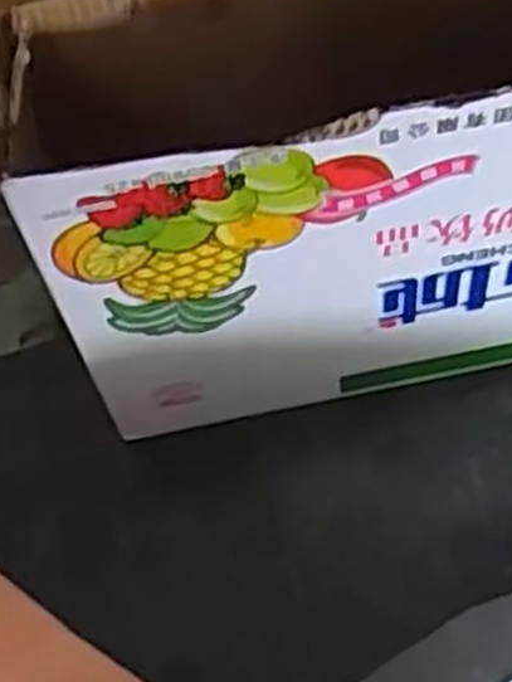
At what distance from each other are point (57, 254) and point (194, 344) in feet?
0.384

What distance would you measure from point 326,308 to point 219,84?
0.137 m

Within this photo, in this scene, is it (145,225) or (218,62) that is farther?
(218,62)

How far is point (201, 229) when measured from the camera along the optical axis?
0.478m

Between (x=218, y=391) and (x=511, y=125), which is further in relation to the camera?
(x=218, y=391)

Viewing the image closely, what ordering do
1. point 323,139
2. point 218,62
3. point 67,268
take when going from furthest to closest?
1. point 218,62
2. point 67,268
3. point 323,139

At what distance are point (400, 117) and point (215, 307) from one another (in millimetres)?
156

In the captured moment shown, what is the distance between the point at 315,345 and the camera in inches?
23.36

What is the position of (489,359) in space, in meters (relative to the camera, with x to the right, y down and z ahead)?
(0.150, 0.012, 0.637)

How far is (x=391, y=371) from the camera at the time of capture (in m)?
0.636

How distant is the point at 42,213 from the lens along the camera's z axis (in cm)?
44.7

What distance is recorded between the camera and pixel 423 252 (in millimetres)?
530

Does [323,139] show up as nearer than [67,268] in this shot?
Yes

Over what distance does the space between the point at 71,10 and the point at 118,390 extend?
215 millimetres

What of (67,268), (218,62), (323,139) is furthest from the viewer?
(218,62)

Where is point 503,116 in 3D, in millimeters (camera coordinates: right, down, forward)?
(111, -100, 445)

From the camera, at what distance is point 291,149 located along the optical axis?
43.9 cm

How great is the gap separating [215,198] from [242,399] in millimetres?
202

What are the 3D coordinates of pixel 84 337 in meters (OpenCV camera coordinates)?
(-0.090, -0.002, 0.540)

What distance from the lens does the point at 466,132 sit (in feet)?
1.478

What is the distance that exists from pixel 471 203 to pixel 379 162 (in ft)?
0.218

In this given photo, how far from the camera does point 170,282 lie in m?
0.509

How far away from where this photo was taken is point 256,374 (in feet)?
2.006
